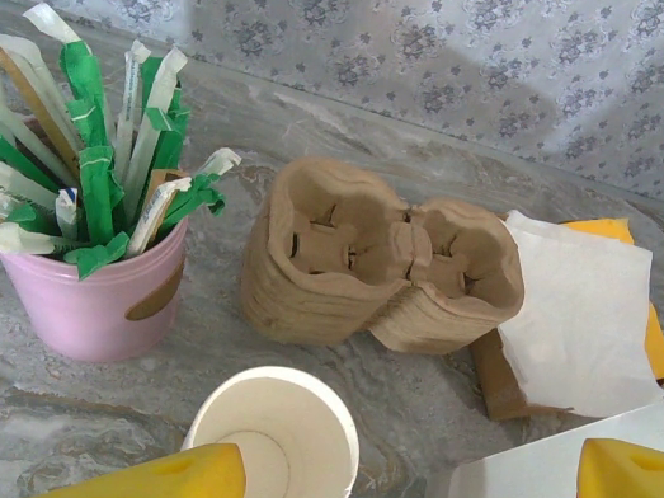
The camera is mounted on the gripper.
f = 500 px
Along the tool's pointing axis, how far past the tip is the white cup (millimetres)? No need to be exact.
Answer: 182 mm
Could you work out how far sideways the hand has to go to line up with the white cup (millimetres)? No need to be exact.
Answer: left by 75 mm
